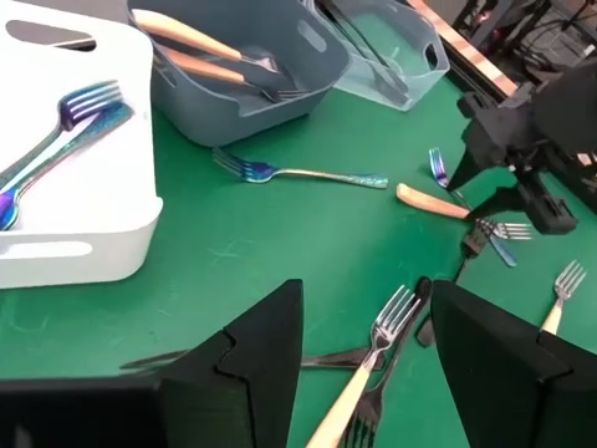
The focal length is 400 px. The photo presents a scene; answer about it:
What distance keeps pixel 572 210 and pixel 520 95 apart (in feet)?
0.821

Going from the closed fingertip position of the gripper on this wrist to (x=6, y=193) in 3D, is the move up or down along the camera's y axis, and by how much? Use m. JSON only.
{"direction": "up", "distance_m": 0.040}

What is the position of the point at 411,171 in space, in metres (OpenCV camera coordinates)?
(0.143, -0.067, 0.500)

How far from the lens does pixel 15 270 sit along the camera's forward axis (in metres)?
0.254

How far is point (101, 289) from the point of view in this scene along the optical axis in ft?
0.983

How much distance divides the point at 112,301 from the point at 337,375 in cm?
17.9

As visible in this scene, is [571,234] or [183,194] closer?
[183,194]

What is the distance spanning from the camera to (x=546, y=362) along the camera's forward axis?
0.060 meters

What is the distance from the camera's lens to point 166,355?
28.7cm

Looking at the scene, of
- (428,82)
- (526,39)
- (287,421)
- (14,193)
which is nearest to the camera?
(287,421)

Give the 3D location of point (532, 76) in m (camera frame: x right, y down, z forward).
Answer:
(1.389, -0.875, 2.272)

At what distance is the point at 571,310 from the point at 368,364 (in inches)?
12.16

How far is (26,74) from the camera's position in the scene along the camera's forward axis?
337 mm

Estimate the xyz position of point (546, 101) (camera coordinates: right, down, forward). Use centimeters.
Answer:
(19.4, -9.6, 29.9)

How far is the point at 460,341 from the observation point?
0.084m

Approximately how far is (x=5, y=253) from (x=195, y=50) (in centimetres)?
26.1

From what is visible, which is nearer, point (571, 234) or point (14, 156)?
point (14, 156)

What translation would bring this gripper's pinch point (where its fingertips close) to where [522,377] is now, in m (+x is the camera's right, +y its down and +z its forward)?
(0.017, 0.005, -0.047)

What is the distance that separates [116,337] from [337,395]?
168mm

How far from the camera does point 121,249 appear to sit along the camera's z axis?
26.1 cm

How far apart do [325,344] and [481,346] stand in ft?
0.885

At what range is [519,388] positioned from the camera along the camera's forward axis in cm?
6.3

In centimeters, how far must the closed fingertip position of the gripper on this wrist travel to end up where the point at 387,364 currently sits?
26.1

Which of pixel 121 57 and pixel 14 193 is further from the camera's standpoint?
pixel 121 57

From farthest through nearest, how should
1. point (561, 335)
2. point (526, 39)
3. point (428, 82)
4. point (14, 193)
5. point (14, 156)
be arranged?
point (526, 39), point (428, 82), point (561, 335), point (14, 156), point (14, 193)

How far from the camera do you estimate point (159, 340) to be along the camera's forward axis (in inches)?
11.53

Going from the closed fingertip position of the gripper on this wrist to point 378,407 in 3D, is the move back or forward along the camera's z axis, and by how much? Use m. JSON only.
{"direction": "forward", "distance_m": 0.207}
